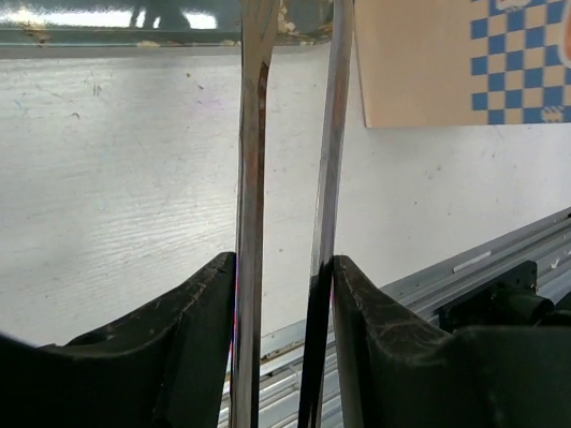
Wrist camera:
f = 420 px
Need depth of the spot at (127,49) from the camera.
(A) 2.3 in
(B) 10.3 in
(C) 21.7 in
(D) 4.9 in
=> B
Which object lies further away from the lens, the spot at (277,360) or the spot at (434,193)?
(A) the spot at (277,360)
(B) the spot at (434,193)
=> B
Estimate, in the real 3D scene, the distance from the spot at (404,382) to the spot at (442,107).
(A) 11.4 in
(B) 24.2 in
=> A
